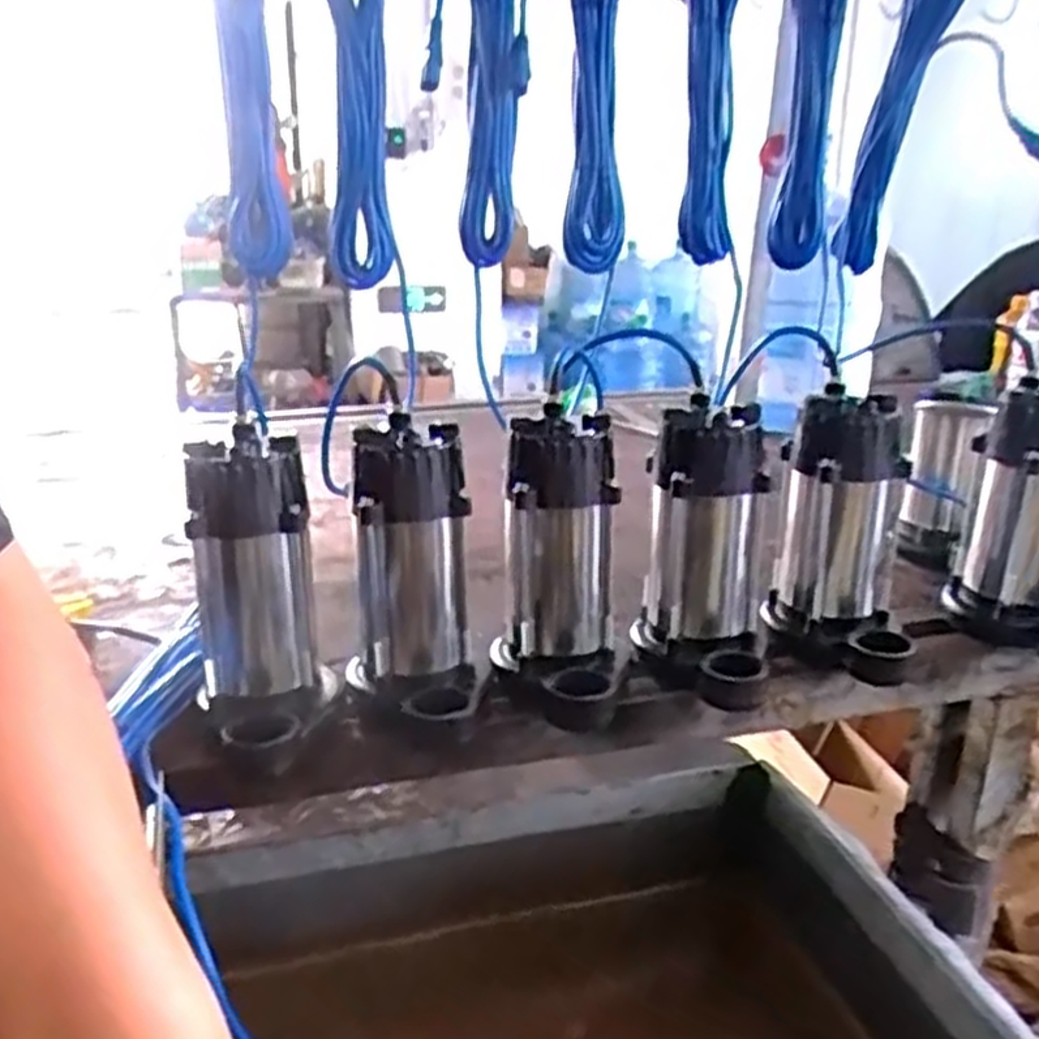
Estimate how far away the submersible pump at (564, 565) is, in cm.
84.6
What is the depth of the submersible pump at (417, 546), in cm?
81.6
